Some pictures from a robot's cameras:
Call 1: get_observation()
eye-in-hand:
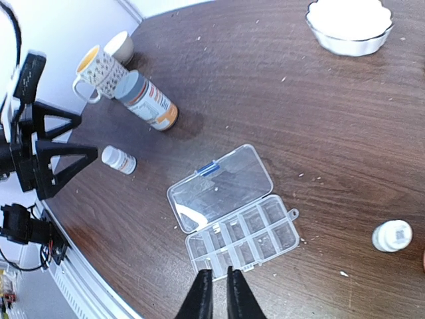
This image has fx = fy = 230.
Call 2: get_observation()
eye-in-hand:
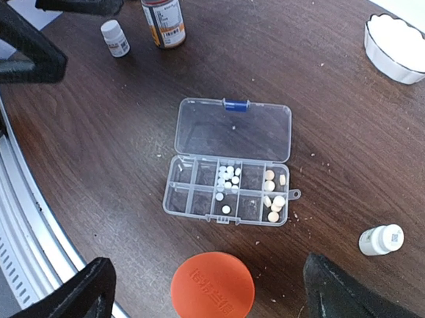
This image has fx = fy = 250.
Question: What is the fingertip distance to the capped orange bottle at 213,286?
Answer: 5.0cm.

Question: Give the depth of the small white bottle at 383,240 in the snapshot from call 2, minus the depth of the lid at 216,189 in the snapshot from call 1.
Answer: -11.6cm.

